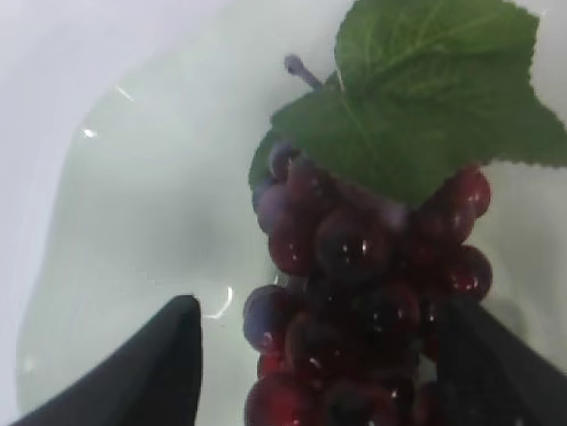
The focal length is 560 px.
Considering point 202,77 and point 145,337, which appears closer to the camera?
point 145,337

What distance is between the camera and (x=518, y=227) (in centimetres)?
19.6

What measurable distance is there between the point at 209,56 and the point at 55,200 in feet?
0.268

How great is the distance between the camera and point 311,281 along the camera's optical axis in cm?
14.8

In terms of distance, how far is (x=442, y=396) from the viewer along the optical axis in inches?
4.60

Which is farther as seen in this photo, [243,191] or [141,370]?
[243,191]

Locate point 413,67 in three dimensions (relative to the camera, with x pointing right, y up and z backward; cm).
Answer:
(3.5, 3.9, -14.9)

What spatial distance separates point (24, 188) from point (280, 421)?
0.444 feet

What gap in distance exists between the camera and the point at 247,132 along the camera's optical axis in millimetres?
179

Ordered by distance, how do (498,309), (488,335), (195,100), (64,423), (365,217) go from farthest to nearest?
(498,309) → (195,100) → (365,217) → (488,335) → (64,423)

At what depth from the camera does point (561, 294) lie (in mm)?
195

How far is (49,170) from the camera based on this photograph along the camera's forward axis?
21.3 centimetres

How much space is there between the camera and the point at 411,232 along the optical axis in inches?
5.71

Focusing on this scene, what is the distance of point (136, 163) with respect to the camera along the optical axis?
7.16 inches

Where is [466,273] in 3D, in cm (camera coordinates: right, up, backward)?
(4.6, -1.5, -14.1)

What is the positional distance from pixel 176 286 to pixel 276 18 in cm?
9.3

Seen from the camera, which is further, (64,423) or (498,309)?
(498,309)

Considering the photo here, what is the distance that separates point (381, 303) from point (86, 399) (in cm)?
7.3

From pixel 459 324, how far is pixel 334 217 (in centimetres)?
4.7

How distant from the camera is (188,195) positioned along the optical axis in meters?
0.186

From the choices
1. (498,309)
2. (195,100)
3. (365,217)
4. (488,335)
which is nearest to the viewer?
(488,335)

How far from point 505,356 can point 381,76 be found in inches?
3.30

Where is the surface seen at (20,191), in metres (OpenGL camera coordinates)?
(-0.097, 0.008, -0.214)
